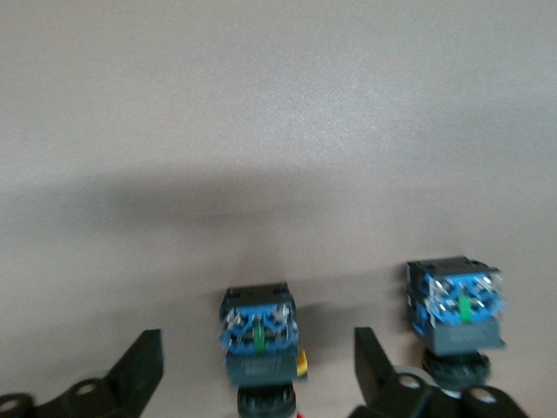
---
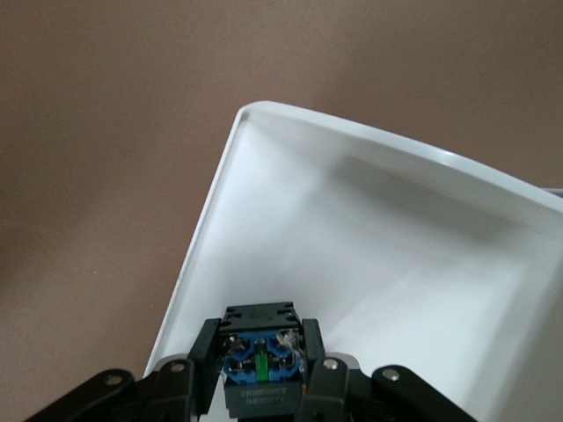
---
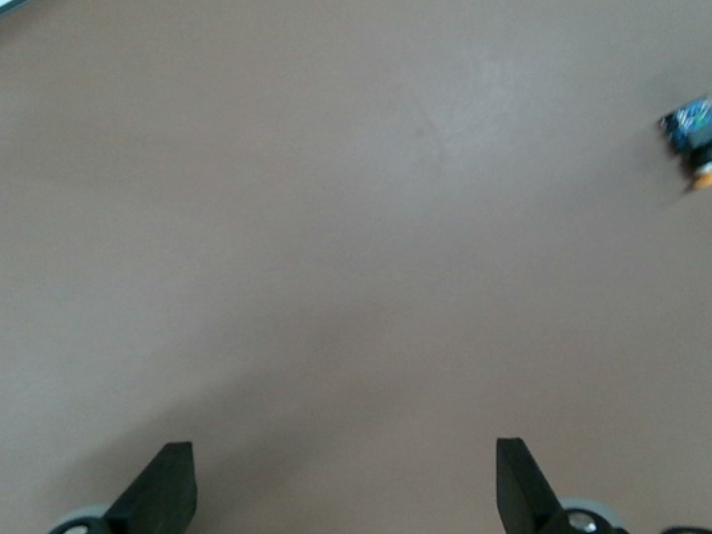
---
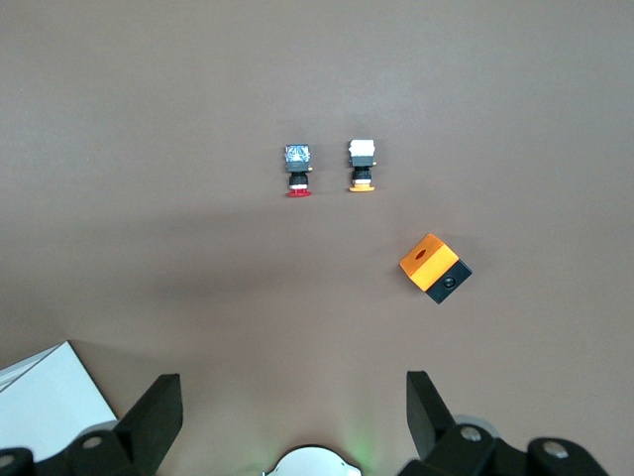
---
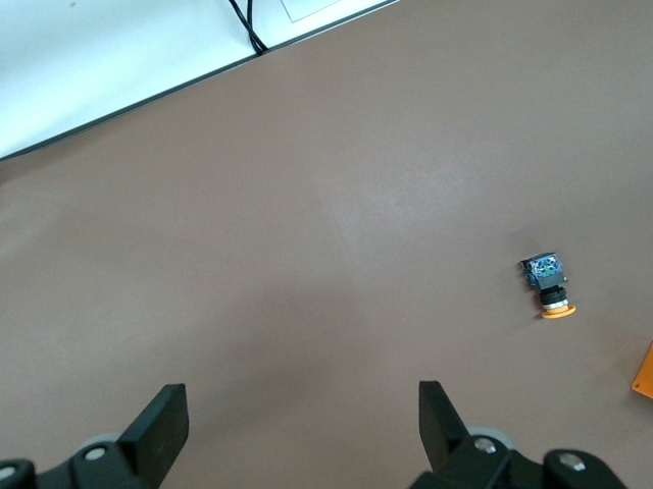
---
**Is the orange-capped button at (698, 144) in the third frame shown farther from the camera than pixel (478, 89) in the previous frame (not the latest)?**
No.

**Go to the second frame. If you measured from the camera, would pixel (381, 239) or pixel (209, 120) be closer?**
pixel (381, 239)

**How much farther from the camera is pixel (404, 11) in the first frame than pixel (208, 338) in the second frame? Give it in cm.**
2.2

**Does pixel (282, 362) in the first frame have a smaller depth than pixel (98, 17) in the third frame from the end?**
Yes.

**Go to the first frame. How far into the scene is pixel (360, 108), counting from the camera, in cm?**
16.6

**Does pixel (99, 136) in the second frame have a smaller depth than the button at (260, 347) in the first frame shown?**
No.

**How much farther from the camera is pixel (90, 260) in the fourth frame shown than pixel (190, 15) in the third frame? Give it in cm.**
14.9

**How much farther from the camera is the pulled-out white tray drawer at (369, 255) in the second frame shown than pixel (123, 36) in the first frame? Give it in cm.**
2.6

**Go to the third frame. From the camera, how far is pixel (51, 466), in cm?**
51.6

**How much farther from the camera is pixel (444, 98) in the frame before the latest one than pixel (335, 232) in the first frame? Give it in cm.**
40.0

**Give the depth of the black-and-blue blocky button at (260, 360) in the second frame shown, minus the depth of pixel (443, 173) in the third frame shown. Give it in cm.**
-35.4

